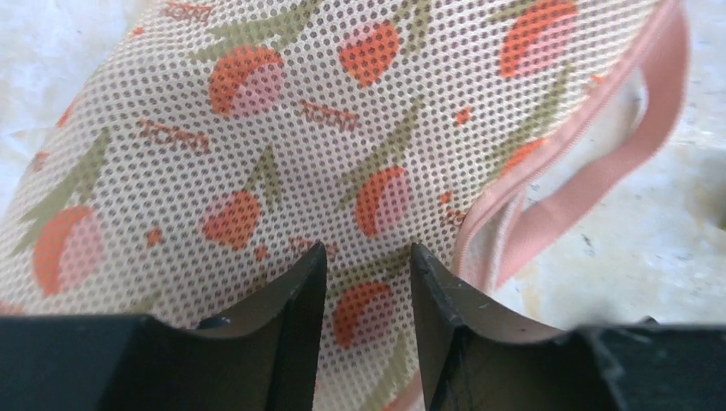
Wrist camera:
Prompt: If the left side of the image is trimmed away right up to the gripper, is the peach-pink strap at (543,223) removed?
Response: No.

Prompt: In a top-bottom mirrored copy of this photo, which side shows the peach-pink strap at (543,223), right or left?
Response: Right.

